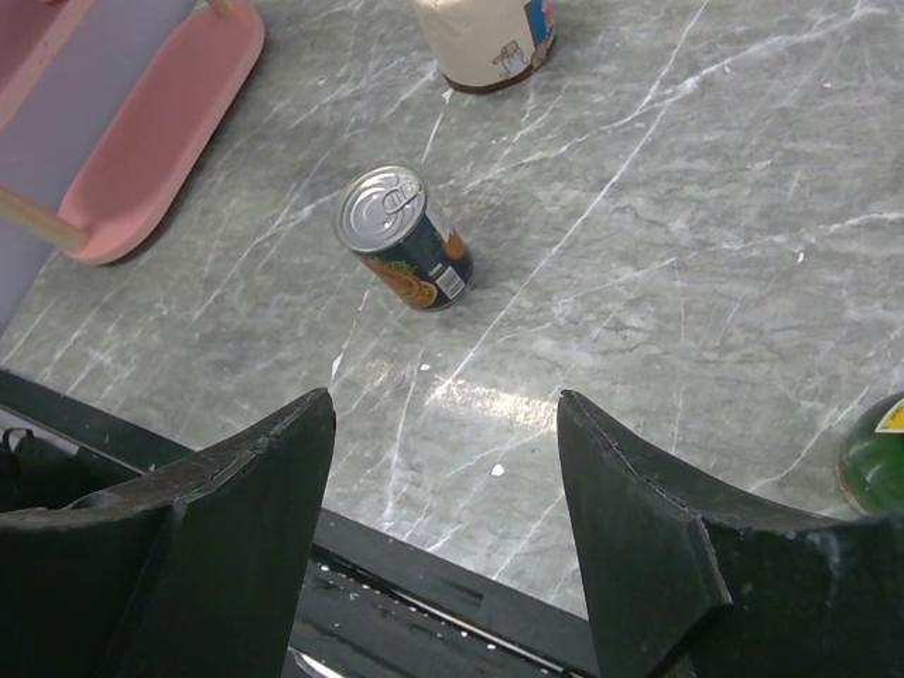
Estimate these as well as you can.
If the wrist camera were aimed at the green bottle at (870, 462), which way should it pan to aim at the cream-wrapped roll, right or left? Left
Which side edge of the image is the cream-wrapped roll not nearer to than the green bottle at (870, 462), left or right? Right
